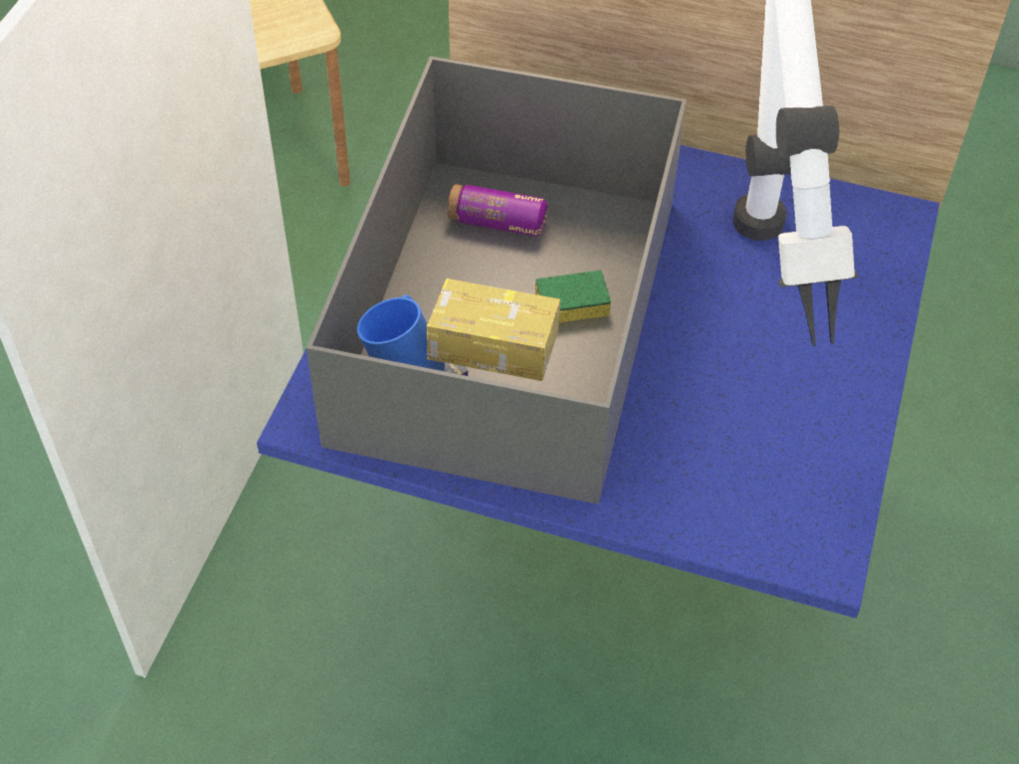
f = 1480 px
The z-distance from the camera to the sponge seen at 577,294 is 2.2 metres.
From the viewpoint of this photo, the jar seen at 498,209 is 2.3 metres away.
Measured from the camera, the closer of the point at 325,306 and the point at 127,737 is the point at 325,306.
In camera coordinates, the box seen at 493,329 has a depth of 2.0 metres.
